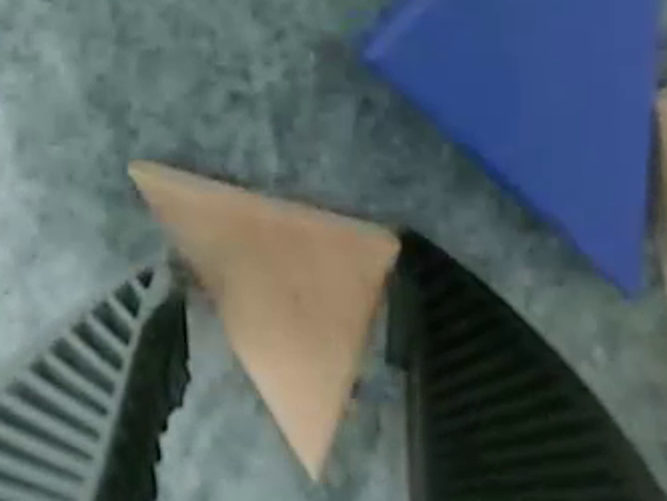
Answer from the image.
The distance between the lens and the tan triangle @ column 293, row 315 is 12 cm.
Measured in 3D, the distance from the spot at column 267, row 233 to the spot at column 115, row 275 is 2 cm.
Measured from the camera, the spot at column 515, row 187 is 12 cm away.
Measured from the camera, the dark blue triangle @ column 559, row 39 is 11 cm away.
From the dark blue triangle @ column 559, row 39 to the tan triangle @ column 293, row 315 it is 5 cm.
